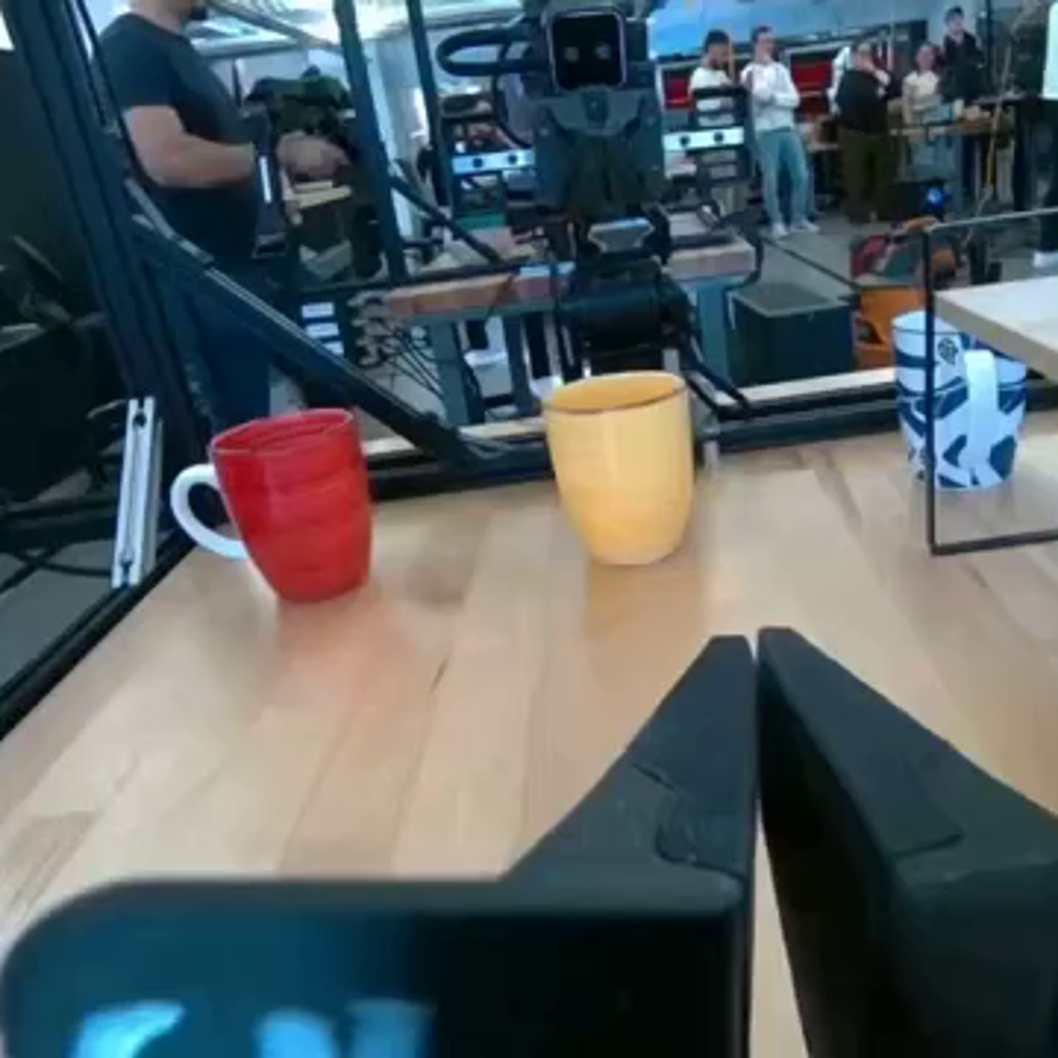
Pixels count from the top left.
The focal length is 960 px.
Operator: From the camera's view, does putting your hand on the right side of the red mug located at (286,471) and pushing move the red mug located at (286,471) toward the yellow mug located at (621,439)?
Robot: no
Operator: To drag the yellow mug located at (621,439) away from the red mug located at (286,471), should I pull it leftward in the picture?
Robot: no
